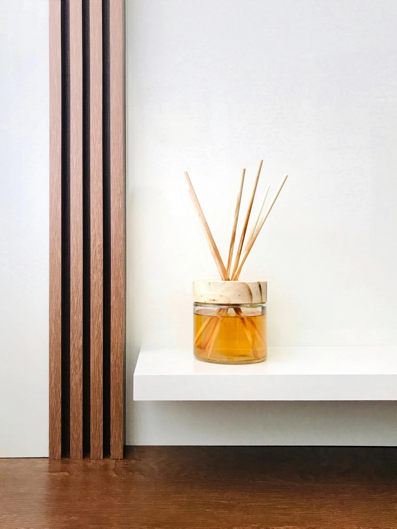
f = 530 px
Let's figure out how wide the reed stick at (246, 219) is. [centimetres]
0.4 centimetres
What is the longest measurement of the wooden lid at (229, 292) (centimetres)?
7.9 centimetres
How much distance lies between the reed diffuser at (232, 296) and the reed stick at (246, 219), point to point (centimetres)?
9.2 centimetres
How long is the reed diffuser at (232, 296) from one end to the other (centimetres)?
21.2 centimetres
